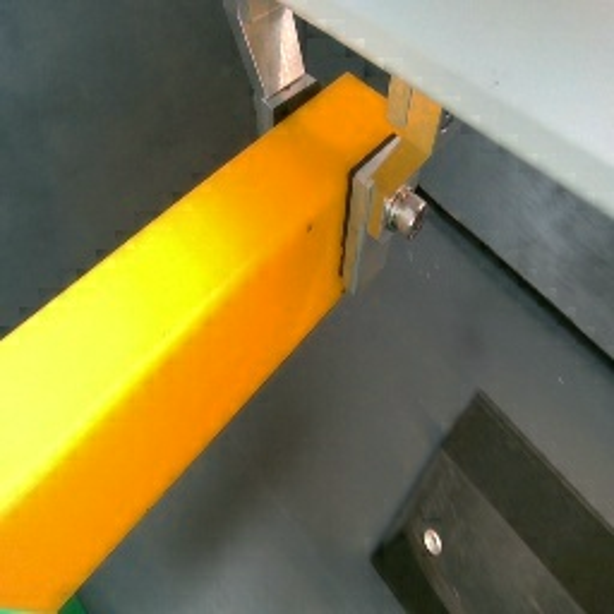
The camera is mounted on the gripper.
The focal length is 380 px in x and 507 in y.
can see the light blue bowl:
nope
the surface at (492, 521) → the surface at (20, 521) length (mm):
257
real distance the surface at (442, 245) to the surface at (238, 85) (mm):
211
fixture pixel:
(500, 519)
